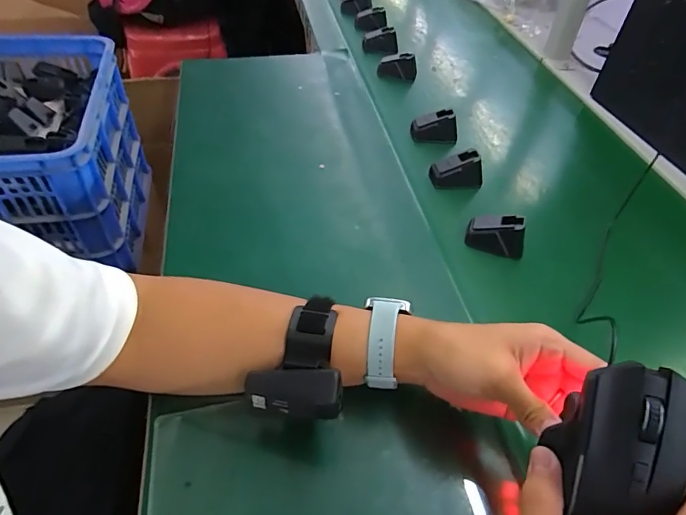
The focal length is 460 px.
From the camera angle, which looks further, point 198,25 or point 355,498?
point 198,25

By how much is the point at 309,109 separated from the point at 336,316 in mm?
466

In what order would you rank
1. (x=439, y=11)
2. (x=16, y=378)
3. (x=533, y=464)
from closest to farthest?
(x=533, y=464), (x=16, y=378), (x=439, y=11)

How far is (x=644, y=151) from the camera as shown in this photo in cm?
66.7

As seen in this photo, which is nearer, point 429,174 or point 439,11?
point 429,174

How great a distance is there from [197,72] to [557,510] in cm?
80.5

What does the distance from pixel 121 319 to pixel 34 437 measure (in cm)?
21.3

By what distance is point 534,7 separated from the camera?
43.30 inches

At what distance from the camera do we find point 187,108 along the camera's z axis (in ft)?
2.397

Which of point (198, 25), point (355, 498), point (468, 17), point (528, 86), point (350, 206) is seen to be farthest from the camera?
point (198, 25)

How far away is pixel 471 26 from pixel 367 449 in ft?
3.709

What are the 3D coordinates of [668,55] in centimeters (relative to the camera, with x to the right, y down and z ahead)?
(49.0, -30.4, 65.7)

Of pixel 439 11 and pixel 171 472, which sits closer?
pixel 171 472

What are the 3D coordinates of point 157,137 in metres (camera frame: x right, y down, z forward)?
(-0.454, -0.296, 1.171)

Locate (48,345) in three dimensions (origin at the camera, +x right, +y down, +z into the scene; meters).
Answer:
(-0.177, 0.053, 0.293)

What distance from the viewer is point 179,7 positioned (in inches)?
58.41

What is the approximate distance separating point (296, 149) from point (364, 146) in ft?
0.322

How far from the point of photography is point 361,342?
360 mm

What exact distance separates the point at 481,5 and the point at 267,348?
3.666 ft

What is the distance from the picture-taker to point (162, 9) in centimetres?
150.4

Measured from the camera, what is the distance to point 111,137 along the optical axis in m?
0.876

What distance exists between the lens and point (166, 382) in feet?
1.229

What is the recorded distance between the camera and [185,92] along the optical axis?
0.766 meters
